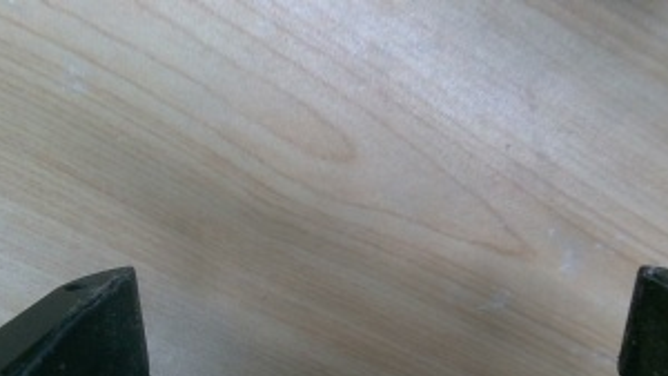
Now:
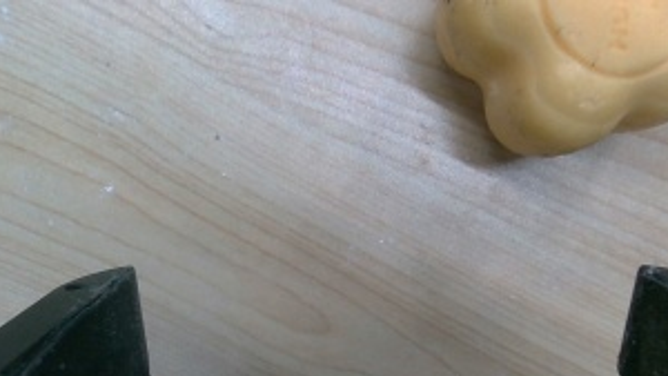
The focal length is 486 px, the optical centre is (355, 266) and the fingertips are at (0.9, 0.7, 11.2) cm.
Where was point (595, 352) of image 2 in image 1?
[665, 205]
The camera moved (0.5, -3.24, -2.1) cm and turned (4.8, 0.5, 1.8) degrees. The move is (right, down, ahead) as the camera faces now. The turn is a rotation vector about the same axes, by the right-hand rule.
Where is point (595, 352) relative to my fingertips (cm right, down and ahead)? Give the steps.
Same point in image 1: (665, 205)
Lens distortion: small
Corrected for the turn = (665, 205) rotated by (-4.8, -0.5, -1.8) degrees = (655, 237)
Shift in y = 237 - 352 = -115 px
Pixels from centre = 237 - 266 = -29 px
Depth = (focal length * move down - pixels from centre * move ahead) / shift = (486 * (-3.24) - (-29) * (-2.1)) / (-115) = (-1574.64 - 60.9) / (-115) = -1635.54 / (-115) = 14.2 cm
Right of the camera = (x - centre x) * depth / focal length = (595 - 355) * 14.2 / 486 = 7.0 cm
Down from the camera = (y - centre y) * depth / focal length = (352 - 266) * 14.2 / 486 = 2.5 cm
From the fingertips = (right, down, depth) - fingertips = (7.0, 2.5, 14.2) - (0.9, 0.7, 11.2) = (6.1, 1.8, 3.0) cm
Would the fingertips close on that exact spot? no
